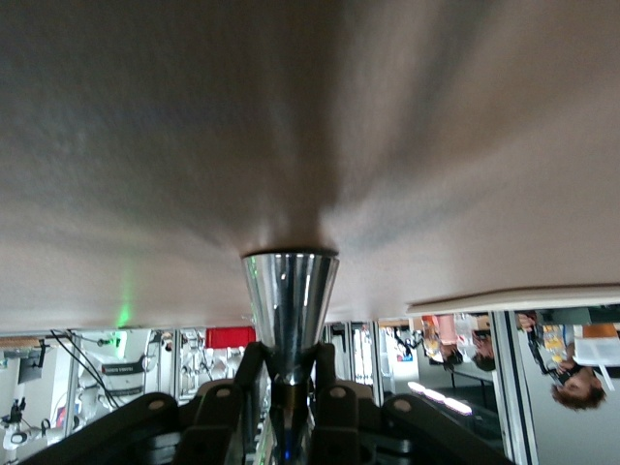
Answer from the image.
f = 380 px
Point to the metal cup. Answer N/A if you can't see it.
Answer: (290, 299)
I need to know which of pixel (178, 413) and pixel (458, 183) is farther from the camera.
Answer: Pixel (178, 413)
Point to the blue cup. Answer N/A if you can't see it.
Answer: N/A
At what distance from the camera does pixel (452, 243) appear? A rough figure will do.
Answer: About 144 millimetres
